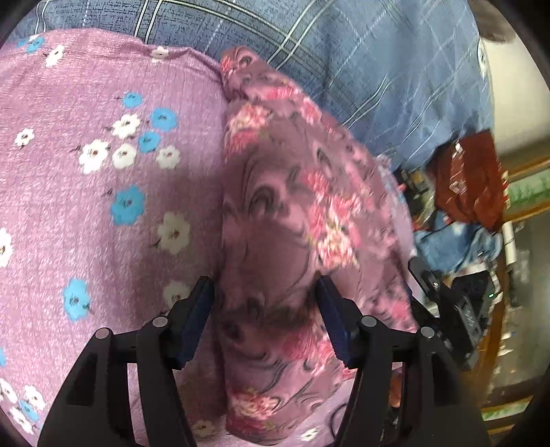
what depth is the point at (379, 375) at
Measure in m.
0.046 m

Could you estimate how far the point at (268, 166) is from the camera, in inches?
4.2 in

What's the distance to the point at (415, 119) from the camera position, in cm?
25.0 cm

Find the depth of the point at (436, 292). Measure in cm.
15.9 cm

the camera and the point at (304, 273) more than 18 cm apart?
No

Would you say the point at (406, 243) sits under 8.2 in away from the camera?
No

